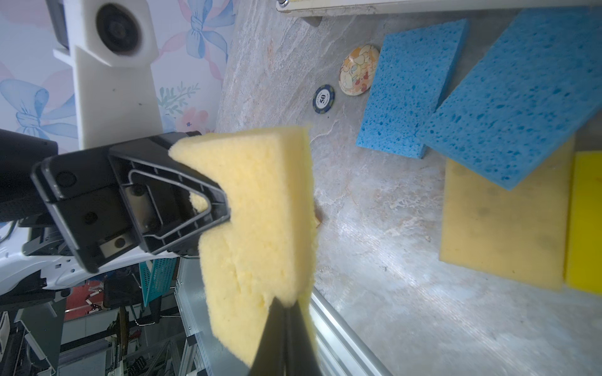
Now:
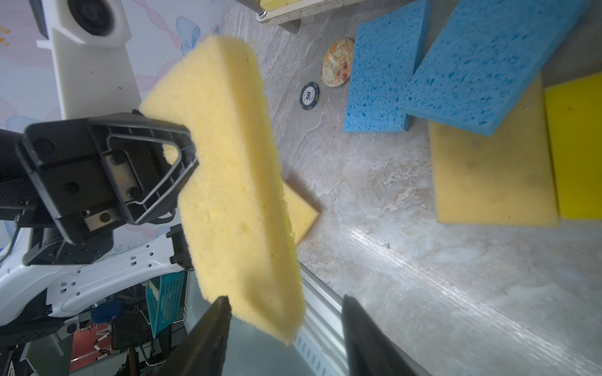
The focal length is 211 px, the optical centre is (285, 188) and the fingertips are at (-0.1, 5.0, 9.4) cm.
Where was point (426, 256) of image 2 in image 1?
[422, 287]
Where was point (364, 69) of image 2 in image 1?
[386, 84]
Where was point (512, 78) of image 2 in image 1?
[545, 137]
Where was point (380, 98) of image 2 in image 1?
[398, 119]
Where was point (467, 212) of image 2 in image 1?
[471, 257]
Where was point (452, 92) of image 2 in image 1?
[478, 137]
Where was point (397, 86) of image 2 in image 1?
[419, 112]
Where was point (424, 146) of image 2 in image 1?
[437, 178]
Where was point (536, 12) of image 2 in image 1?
[585, 69]
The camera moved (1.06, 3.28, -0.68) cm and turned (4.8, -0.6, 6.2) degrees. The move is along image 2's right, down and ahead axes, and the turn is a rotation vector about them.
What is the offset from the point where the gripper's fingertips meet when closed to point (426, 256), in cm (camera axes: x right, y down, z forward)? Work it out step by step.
In image 1: (422, 287)
Lens distortion: small, but non-square pixels can throw off triangulation
Estimated depth ≈ 21.9 cm
Right of the camera ≈ 14.8 cm
Down from the camera ≈ 6.7 cm
Offset = (right, down, depth) - fingertips = (14.8, 6.7, 21.9) - (-0.1, 5.0, 9.4) = (14.9, 1.7, 12.5) cm
Between the fingers? no
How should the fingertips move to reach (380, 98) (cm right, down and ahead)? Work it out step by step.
In image 1: (398, 119)
Lens distortion: small
With the camera's turn undone = (398, 119) rotated by (-4.8, 0.6, -6.2) degrees = (391, 126)
Shift in y = 126 - 98 = 28 px
Pixels from centre = 126 - 188 = -62 px
Depth = (focal length · move down - pixels from centre · move ahead) / shift = (211 · 3.28 - (-62) · (-0.68)) / 28 = (692.08 - 42.16) / 28 = 649.92 / 28 = 23.2 cm
Right of the camera ≈ 10.5 cm
Down from the camera ≈ -9.3 cm
Offset = (right, down, depth) - fingertips = (10.5, -9.3, 23.2) - (-0.1, 5.0, 9.4) = (10.6, -14.3, 13.8) cm
Between the fingers? no
